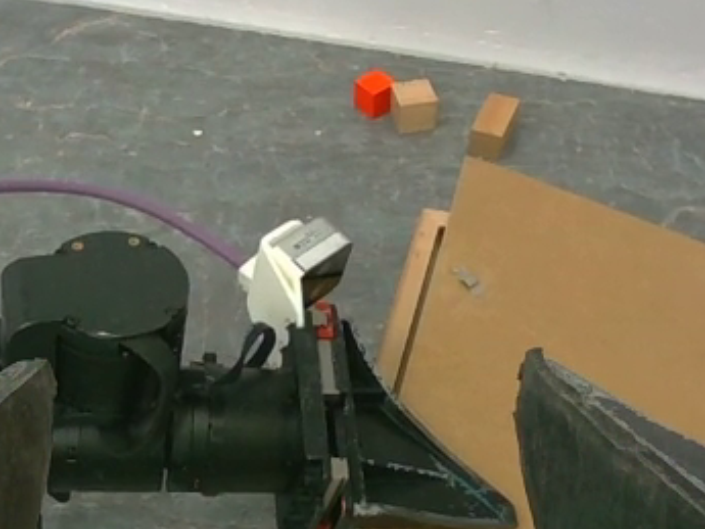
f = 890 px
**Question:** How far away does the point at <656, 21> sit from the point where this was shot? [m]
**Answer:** 0.732 metres.

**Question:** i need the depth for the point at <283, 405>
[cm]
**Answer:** 38.4 centimetres.

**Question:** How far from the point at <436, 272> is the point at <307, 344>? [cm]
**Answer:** 11.9 centimetres.

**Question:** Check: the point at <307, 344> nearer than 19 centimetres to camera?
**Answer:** No.

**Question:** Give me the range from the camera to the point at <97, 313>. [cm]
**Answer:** 31.2 centimetres.

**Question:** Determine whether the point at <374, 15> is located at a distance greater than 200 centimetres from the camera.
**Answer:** No.

